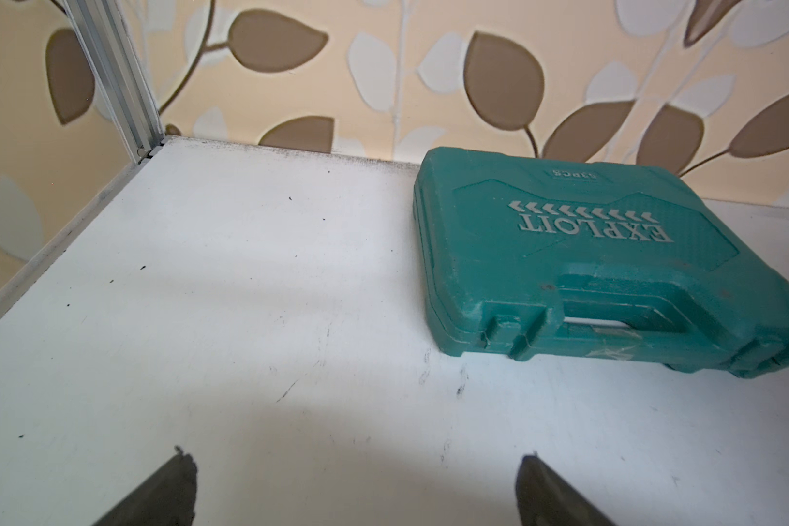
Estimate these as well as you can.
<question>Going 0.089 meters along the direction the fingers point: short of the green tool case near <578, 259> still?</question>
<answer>Yes</answer>
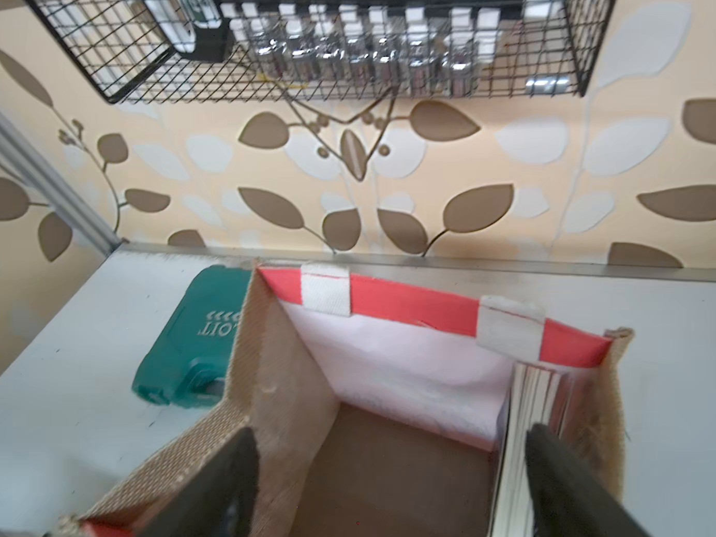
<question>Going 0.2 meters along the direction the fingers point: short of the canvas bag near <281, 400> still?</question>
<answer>No</answer>
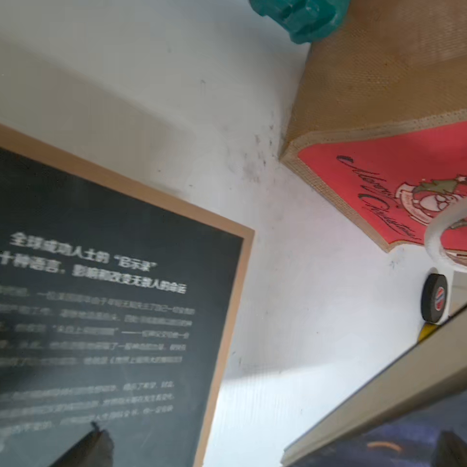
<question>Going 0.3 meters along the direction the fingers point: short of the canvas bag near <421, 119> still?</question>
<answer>No</answer>
